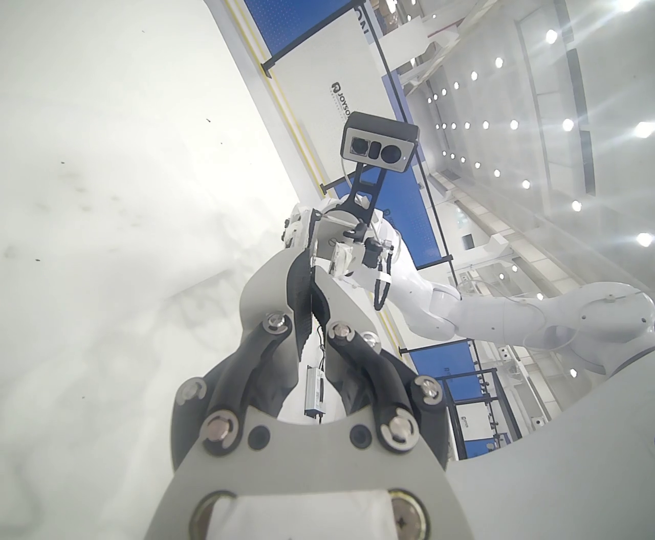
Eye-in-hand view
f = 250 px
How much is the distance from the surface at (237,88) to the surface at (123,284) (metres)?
0.505 metres.
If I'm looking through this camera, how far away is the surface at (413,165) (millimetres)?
2746 millimetres.
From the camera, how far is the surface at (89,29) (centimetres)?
23.1 centimetres.
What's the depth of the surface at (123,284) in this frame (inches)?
8.4 inches.
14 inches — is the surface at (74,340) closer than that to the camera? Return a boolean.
True
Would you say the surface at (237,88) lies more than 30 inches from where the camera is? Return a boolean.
False
